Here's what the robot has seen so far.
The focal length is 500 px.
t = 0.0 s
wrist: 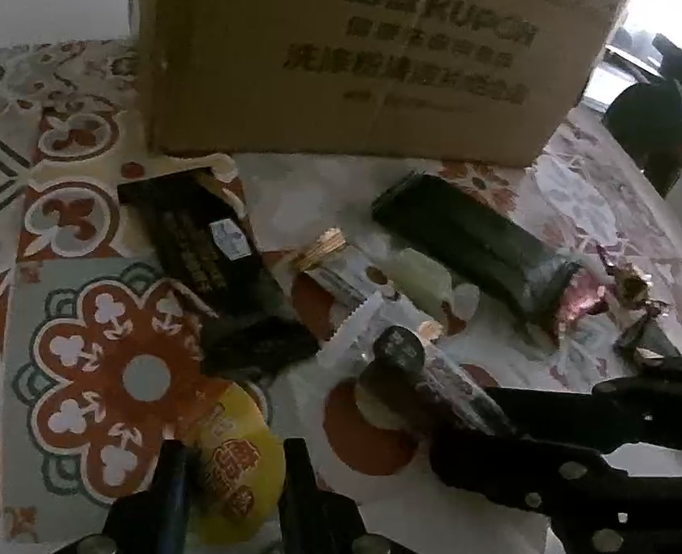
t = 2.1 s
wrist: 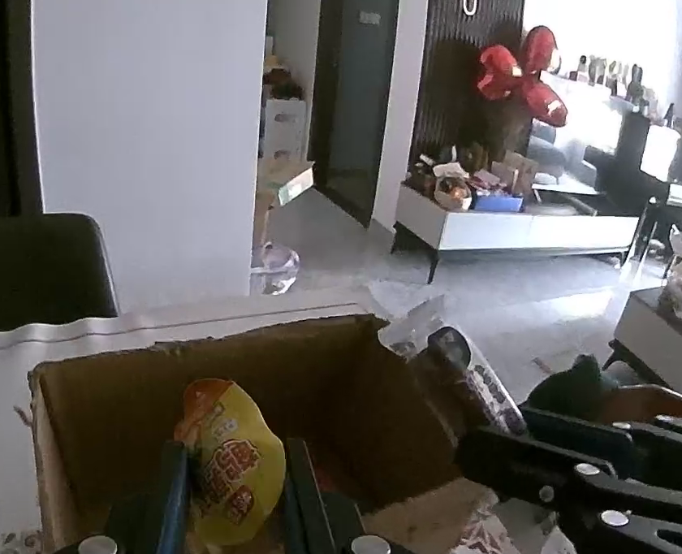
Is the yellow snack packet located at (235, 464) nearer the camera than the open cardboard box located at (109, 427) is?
yes

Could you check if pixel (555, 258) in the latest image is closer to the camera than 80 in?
no

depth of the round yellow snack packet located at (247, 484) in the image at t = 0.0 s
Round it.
4 in

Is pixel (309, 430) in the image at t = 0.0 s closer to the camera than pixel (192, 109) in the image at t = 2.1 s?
yes

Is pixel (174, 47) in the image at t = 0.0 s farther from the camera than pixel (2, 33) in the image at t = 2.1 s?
no

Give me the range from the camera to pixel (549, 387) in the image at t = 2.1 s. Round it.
20 in

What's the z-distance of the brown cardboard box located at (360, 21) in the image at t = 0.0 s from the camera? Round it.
7 in

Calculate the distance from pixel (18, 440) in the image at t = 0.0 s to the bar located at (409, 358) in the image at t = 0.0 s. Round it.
5 in

